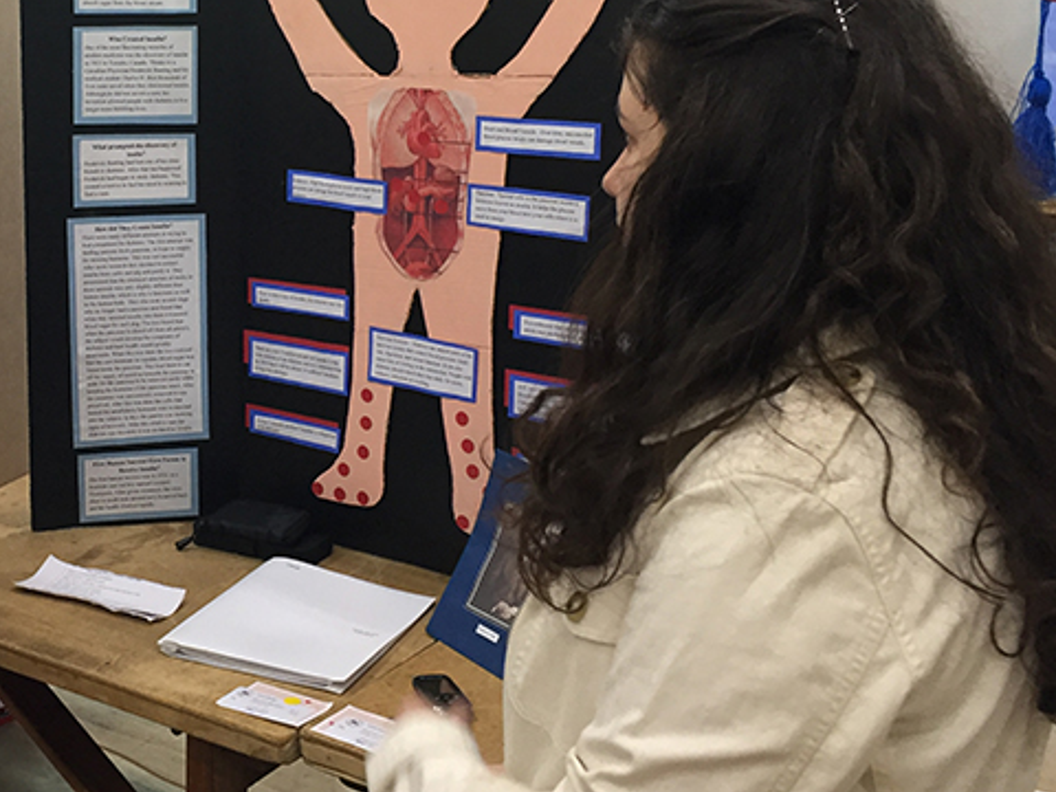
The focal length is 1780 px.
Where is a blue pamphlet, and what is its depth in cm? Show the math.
Position in the image: (485, 577)
Endpoints: (469, 658), (509, 454)
Span in pixels = sqrt((509 - 469)^2 + (658 - 454)^2) = 208 px
Real span ≈ 24.2 cm
Depth = focal length * real span / span in pixels = 1780 * 24.2 / 208 = 207.1 cm
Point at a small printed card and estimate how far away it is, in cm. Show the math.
Position in the image: (273, 705)
Endpoints: (218, 698), (326, 711)
Span in pixels = sqrt((326 - 218)^2 + (711 - 698)^2) = 109 px
Real span ≈ 12.1 cm
Depth = focal length * real span / span in pixels = 1780 * 12.1 / 109 = 197.6 cm
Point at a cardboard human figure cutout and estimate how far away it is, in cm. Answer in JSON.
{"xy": [430, 124], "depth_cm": 222.2}
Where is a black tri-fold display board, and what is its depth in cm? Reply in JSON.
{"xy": [328, 172], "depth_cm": 231.0}
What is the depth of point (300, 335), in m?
2.365
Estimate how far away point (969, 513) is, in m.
1.406
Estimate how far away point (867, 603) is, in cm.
137.5
